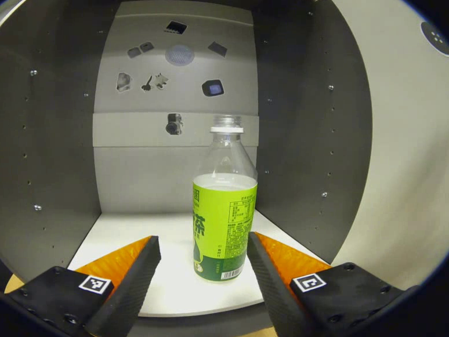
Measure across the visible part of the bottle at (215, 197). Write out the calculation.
Real size ~ 5.9 cm
Edge pixels: (193, 197), (255, 199)
Size in the image = sqrt((255 - 193)**2 + (199 - 197)**2) = 62 px
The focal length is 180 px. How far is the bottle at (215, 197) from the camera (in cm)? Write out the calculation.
Distance from the camera = focal length * real size / size in the image = 180 * 5.9 / 62 = 17.1 cm
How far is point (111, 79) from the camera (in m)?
0.33
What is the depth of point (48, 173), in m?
0.17
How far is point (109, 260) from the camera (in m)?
0.09
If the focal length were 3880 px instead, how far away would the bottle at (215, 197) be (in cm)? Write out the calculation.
Distance from the camera = focal length * real size / size in the image = 3880 * 5.9 / 62 = 369.2 cm
